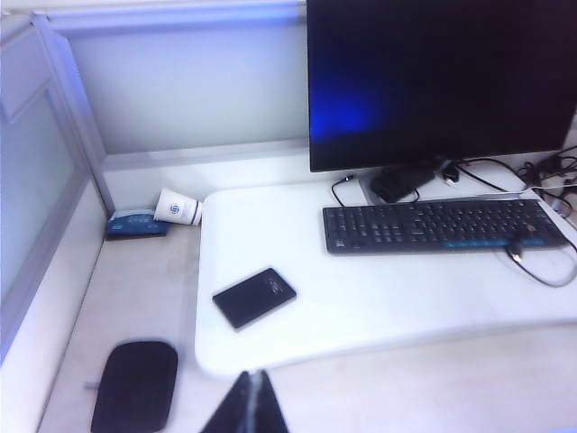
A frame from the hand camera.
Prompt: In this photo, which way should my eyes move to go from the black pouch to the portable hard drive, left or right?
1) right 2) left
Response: 1

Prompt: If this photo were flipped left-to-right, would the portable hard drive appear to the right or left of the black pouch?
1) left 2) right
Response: 1

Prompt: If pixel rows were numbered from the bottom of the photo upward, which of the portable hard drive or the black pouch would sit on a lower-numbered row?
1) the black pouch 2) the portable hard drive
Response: 1

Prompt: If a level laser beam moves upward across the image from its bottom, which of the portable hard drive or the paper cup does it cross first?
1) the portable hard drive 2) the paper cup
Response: 1

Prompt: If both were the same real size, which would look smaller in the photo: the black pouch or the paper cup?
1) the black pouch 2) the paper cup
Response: 2

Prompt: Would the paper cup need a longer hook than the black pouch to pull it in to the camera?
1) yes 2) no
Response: 1

